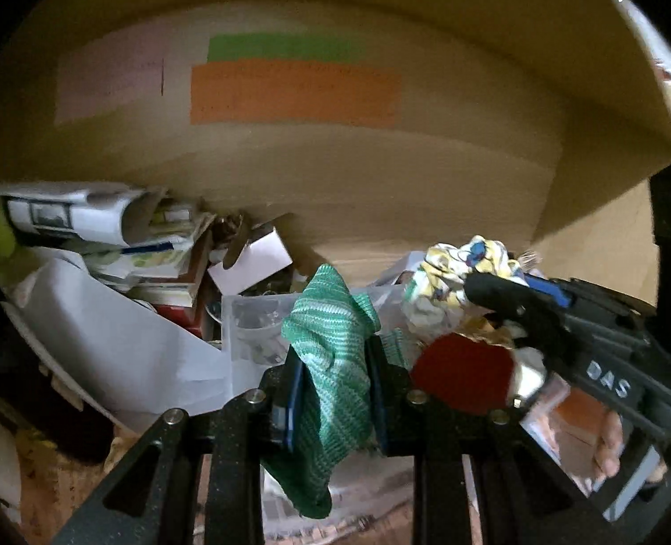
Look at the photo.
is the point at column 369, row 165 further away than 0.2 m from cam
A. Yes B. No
A
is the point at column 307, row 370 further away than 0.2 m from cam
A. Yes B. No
B
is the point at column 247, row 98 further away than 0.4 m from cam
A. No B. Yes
A
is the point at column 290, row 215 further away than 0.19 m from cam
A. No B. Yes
B
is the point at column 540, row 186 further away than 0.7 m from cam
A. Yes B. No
B
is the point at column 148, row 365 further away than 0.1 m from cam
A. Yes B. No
A
